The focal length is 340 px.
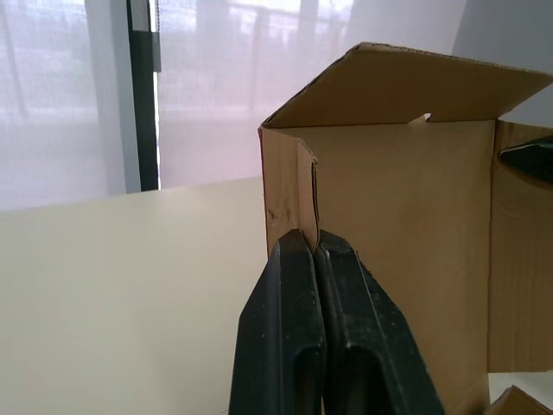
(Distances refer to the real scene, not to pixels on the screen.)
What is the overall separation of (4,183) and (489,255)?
71.9 centimetres

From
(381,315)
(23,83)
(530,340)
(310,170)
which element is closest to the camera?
(381,315)

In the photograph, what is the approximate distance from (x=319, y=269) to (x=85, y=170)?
69.5cm

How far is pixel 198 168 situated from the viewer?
2.642 ft

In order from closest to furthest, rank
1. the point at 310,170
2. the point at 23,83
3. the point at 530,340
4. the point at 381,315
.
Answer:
the point at 381,315
the point at 310,170
the point at 530,340
the point at 23,83

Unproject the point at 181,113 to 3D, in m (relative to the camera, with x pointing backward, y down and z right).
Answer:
(-0.730, -0.203, -0.210)

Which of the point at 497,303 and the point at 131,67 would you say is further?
the point at 131,67

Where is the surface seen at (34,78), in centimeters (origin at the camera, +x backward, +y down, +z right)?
(-55.5, -21.4, -40.3)

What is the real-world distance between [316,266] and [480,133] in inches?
7.38

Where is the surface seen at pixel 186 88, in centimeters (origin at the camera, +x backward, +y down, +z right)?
(-71.0, -25.0, -19.3)

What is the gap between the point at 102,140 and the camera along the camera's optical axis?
649 mm

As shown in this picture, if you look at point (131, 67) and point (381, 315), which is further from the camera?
point (131, 67)

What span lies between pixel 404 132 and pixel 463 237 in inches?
3.52

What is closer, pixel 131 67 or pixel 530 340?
pixel 530 340

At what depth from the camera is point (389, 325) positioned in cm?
6.2

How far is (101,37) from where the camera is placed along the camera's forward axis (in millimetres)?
564

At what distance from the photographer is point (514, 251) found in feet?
0.73

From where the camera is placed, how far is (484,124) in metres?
0.21

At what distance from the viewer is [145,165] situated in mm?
697

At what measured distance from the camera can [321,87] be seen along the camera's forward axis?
0.10 metres

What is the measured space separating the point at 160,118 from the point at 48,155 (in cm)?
21.4

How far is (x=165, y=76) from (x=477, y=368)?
0.68m

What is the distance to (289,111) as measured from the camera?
0.11 metres
